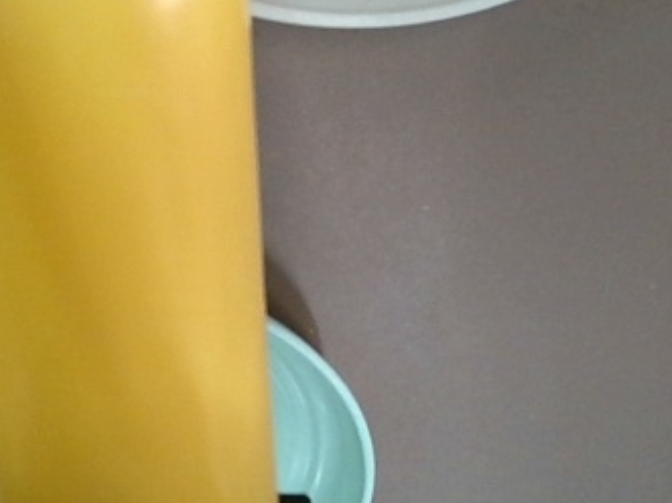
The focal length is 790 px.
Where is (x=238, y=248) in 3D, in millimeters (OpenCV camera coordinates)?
(-11, 0, 86)

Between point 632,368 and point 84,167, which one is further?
point 632,368

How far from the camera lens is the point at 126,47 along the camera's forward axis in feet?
0.206

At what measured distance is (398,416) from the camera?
0.293m

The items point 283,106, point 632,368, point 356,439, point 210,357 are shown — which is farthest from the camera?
point 632,368

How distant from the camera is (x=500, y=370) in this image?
29.2 cm

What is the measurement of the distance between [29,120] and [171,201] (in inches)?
0.64

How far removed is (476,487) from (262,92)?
0.200 meters

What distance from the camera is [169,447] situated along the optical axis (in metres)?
0.088

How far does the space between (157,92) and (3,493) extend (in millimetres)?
55

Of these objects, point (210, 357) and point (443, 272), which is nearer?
point (210, 357)

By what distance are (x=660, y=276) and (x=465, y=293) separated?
0.232ft

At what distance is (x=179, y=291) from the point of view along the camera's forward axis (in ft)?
0.259

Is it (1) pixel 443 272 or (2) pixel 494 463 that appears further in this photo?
(2) pixel 494 463

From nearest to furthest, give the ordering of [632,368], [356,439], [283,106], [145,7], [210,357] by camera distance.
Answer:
[145,7] < [210,357] < [283,106] < [356,439] < [632,368]

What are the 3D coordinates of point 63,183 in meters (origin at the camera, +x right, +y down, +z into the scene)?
(-0.023, -0.006, 0.065)

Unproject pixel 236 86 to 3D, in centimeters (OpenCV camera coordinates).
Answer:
(-1.0, -1.6, 7.7)

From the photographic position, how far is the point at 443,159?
23.5cm

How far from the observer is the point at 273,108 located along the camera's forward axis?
0.211 meters

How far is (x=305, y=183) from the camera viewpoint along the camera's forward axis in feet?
0.742

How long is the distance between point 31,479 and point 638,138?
8.39 inches

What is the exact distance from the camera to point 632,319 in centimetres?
29.5

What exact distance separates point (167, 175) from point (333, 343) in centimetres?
19.7
